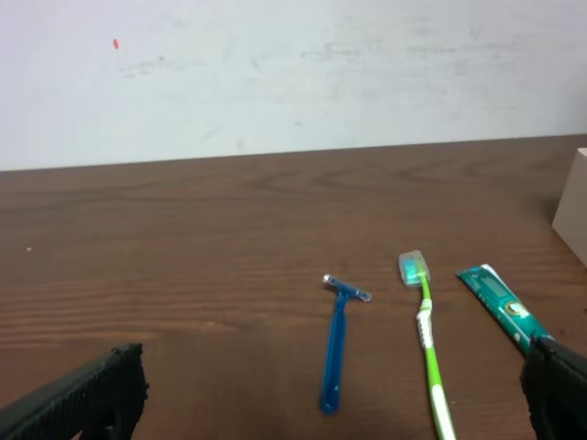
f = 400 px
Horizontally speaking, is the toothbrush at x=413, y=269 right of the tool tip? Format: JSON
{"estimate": true}
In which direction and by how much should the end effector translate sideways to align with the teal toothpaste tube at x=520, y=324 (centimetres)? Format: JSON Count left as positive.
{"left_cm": -15}
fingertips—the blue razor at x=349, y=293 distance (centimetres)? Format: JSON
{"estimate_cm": 26}
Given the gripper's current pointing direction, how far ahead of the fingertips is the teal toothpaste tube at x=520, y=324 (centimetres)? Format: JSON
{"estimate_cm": 16}
